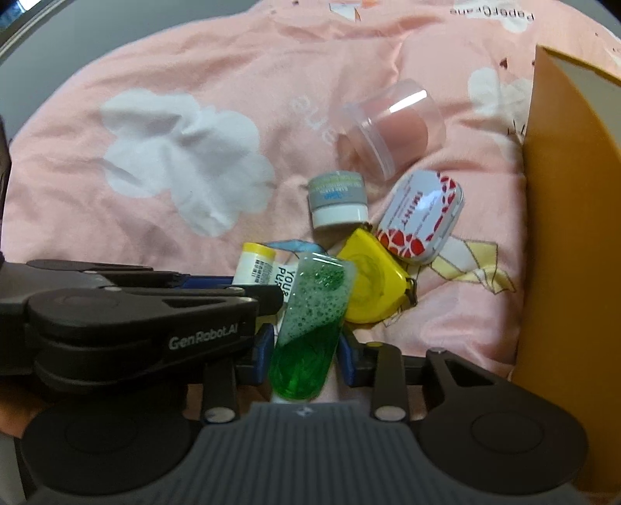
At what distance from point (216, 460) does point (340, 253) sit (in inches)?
6.29

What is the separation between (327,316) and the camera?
125 mm

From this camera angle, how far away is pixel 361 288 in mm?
173

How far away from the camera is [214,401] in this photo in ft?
0.20

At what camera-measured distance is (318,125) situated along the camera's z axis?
0.21 metres

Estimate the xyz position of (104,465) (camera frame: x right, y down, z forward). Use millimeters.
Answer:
(-37, 38, 34)

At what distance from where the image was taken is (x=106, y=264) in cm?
13.8

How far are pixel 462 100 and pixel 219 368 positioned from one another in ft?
0.88

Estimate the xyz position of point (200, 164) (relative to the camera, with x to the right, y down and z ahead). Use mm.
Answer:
(-77, -71, 195)

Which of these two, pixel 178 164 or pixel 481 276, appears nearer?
pixel 481 276

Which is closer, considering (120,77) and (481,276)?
(481,276)

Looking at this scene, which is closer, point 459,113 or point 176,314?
point 176,314

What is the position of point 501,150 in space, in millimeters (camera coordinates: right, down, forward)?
(163, -94, 190)

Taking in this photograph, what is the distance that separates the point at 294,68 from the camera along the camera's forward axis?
0.21m

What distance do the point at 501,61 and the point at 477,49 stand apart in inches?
1.15

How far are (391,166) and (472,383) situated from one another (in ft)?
0.49

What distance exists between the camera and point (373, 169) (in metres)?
0.19

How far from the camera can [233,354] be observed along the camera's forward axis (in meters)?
0.10

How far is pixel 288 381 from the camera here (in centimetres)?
12.0

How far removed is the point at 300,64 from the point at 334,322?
8.53 inches

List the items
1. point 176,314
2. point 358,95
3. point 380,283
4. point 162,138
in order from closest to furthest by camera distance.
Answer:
point 176,314, point 380,283, point 162,138, point 358,95

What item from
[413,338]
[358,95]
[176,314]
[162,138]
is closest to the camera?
[176,314]

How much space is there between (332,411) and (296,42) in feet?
1.10
